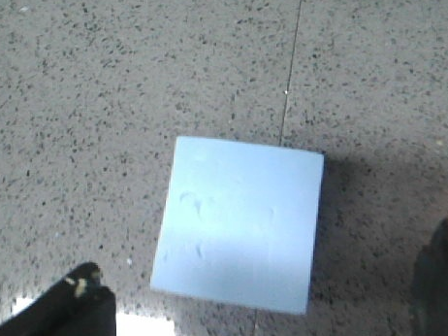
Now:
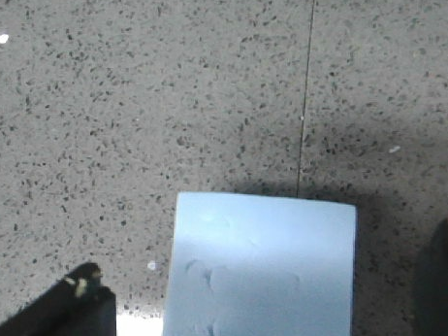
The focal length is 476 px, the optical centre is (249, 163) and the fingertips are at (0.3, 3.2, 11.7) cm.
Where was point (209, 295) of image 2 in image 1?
[198, 221]
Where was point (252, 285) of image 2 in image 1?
[234, 215]
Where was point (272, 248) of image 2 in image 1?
[253, 186]
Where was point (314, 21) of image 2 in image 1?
[302, 10]
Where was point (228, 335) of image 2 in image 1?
[212, 253]
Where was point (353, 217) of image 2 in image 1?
[321, 163]
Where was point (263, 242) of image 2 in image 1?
[246, 181]
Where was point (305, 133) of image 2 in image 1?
[288, 105]
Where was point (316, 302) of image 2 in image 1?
[287, 230]
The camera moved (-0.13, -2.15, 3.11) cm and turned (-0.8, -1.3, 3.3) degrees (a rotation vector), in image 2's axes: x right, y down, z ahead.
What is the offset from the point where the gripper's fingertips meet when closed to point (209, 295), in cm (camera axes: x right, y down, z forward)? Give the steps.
Same point in image 1: (198, 221)
Lens distortion: small
Without the rotation = (198, 221) rotated by (0.8, 1.3, -3.3) degrees = (212, 217)
Disparity in y = 217 - 295 = -78 px
Pixels from centre = 217 - 163 = 54 px
Depth = (focal length × move down - pixels from centre × move ahead) / disparity = (476 × (-2.15) - 54 × 3.11) / (-78) = (-1023.4 - 167.94) / (-78) = -1191.34 / (-78) = 15.3 cm
Right of the camera = (x - centre x) × depth / focal length = (209 - 249) × 15.3 / 476 = -1.3 cm
Down from the camera = (y - centre y) × depth / focal length = (295 - 163) × 15.3 / 476 = 4.2 cm
Offset = (right, down, depth) - fingertips = (-1.3, 4.2, 15.3) - (0.3, 3.2, 11.7) = (-1.6, 1.0, 3.6) cm
Between the fingers? no
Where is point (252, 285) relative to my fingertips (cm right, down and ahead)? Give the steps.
Same point in image 1: (234, 215)
Lens distortion: small
Without the rotation = (234, 215) rotated by (0.8, 1.3, -3.3) degrees = (248, 209)
Disparity in y = 209 - 285 = -76 px
Pixels from centre = 209 - 163 = 46 px
Depth = (focal length × move down - pixels from centre × move ahead) / disparity = (476 × (-2.15) - 46 × 3.11) / (-76) = (-1023.4 - 143.06) / (-76) = -1166.46 / (-76) = 15.3 cm
Right of the camera = (x - centre x) × depth / focal length = (252 - 249) × 15.3 / 476 = 0.1 cm
Down from the camera = (y - centre y) × depth / focal length = (285 - 163) × 15.3 / 476 = 3.9 cm
Offset = (right, down, depth) - fingertips = (0.1, 3.9, 15.3) - (0.3, 3.2, 11.7) = (-0.2, 0.7, 3.6) cm
Between the fingers? no
